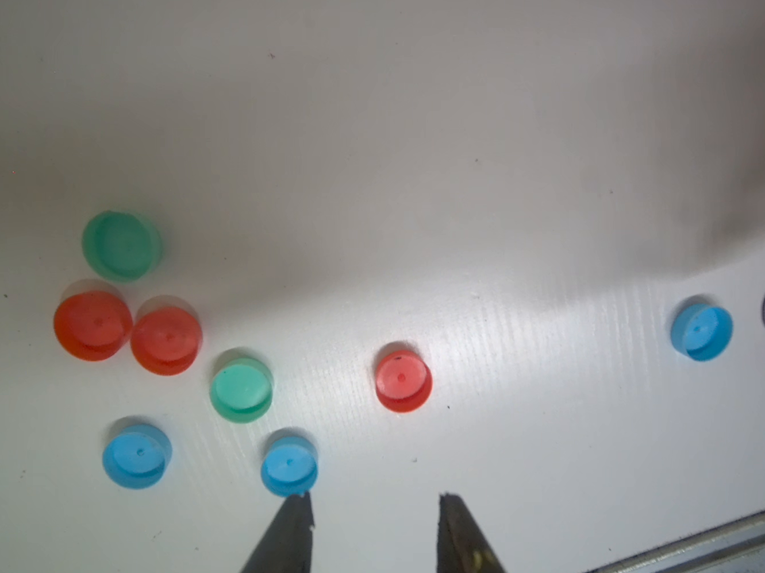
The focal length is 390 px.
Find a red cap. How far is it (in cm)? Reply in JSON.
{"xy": [91, 316], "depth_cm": 15.7}
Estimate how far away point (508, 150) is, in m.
0.16
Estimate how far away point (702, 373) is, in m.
0.20
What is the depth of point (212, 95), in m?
0.15
